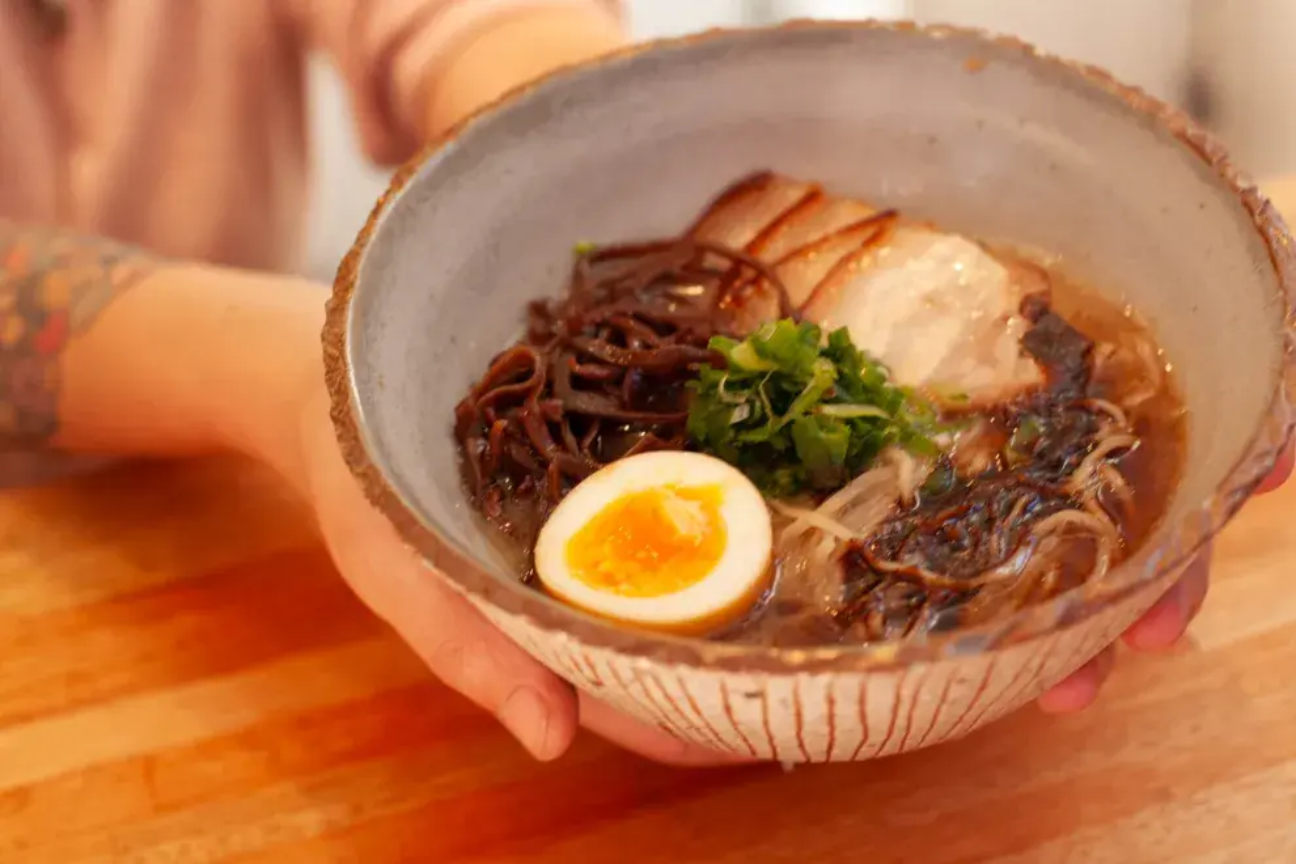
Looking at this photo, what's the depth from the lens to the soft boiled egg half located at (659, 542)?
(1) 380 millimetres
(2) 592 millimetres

(1)

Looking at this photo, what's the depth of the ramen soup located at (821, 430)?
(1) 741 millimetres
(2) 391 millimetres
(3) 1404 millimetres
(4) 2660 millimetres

(2)

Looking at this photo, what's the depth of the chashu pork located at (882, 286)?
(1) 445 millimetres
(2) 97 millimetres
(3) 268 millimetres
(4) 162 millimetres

(1)

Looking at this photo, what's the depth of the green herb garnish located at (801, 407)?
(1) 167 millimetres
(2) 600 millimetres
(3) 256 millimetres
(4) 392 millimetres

(4)

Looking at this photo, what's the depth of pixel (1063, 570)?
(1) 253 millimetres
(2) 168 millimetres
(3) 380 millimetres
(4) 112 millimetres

(3)

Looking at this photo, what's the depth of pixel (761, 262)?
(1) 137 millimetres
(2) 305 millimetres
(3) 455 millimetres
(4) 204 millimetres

(3)

